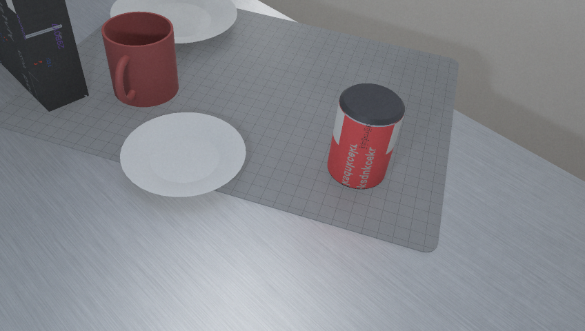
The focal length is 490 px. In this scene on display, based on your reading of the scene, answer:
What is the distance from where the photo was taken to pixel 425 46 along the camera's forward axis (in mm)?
1078

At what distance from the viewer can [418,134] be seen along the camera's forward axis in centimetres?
68.5

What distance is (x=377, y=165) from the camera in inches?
22.49

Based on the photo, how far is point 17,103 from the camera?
660 millimetres

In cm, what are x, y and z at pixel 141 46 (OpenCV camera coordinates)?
(-18.8, -14.8, 61.2)

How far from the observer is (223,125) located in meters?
0.641

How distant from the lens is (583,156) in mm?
946

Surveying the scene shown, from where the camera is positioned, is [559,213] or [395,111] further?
[559,213]

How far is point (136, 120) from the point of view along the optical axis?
65.6 centimetres

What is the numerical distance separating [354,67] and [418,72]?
0.343ft

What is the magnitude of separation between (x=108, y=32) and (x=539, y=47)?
2.451ft

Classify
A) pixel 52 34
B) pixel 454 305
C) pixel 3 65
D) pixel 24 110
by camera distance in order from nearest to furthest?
pixel 454 305 < pixel 52 34 < pixel 24 110 < pixel 3 65

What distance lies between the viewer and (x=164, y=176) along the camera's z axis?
0.584 meters

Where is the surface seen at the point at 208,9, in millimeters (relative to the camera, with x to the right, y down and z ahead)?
(-149, -276, 874)

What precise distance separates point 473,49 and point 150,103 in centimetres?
66.9

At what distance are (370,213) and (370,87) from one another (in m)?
0.147

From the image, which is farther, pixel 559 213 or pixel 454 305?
pixel 559 213
